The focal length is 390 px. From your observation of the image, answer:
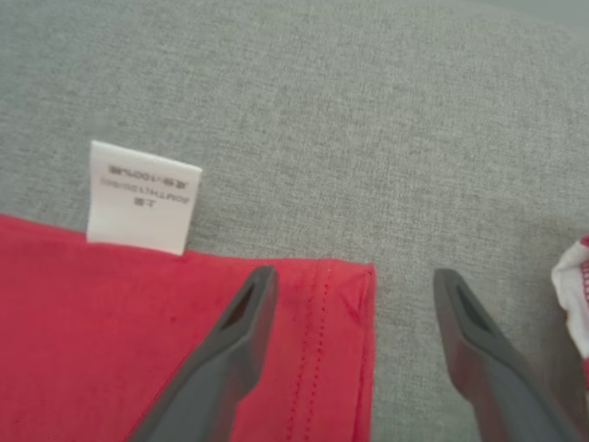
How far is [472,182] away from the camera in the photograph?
0.147m

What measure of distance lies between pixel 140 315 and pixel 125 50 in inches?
4.38

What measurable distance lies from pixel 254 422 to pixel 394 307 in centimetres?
5.4

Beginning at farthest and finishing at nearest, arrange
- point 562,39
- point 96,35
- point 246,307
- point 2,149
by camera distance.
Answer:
point 562,39
point 96,35
point 2,149
point 246,307

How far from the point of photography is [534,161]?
0.503 feet

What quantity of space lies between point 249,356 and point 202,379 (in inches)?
0.50

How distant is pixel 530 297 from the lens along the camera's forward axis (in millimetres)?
127

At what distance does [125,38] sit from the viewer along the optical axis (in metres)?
0.173

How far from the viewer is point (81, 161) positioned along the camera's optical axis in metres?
0.143

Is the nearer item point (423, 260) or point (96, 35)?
point (423, 260)

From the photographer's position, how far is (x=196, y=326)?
0.118m

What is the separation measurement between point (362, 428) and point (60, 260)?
0.103 meters

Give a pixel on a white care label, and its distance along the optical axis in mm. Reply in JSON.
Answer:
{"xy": [143, 197], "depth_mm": 111}

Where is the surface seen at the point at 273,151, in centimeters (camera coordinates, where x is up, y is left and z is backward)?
(2.6, 0.8, -14.9)

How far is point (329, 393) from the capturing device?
11.1cm

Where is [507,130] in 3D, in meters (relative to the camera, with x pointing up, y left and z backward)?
(0.039, -0.091, -0.160)

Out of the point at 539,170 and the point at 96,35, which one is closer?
the point at 539,170

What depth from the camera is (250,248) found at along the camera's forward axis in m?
0.131
